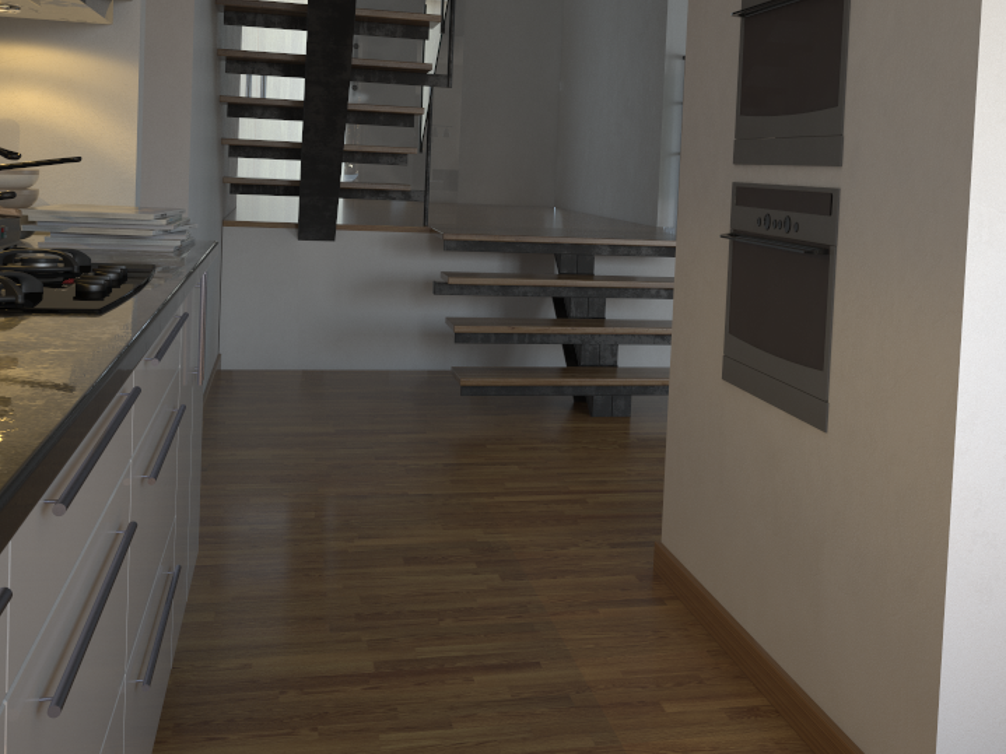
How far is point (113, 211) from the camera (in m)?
2.595
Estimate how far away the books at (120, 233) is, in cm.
265.4
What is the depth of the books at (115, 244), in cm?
262.9
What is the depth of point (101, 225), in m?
2.619
